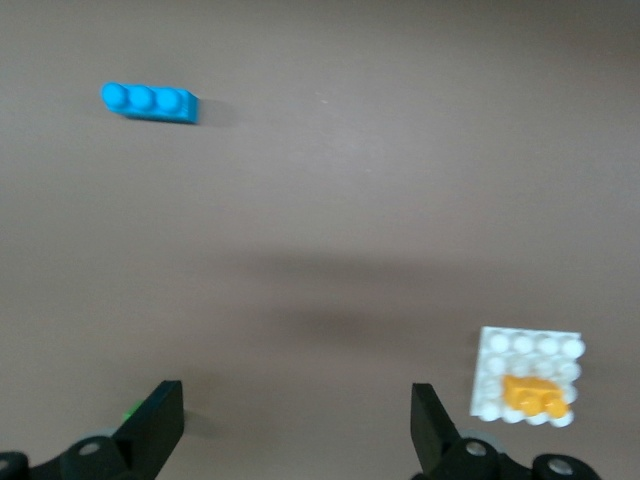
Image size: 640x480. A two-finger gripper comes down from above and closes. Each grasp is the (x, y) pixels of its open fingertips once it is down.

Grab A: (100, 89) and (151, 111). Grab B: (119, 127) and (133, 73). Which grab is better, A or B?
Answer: B

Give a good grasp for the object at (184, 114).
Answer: [[154, 82], [154, 126]]

